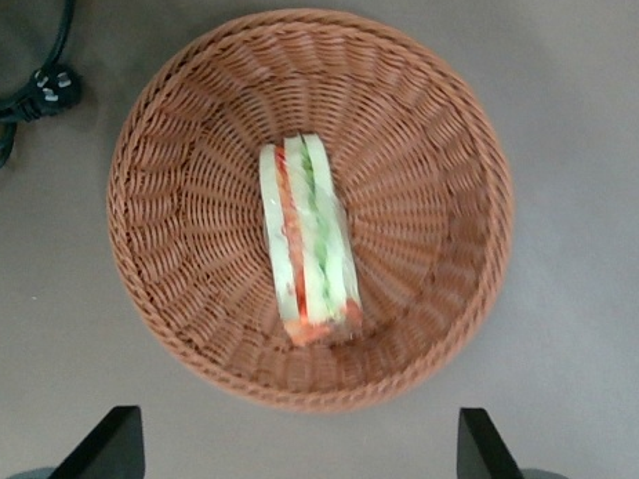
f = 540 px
To get to the sandwich, must the basket at pixel column 175, row 181 move right or left in the picture?
right

Is the basket at pixel column 175, row 181 too big across to fit between gripper fingers set to 720 millimeters? Reply YES or NO.
NO

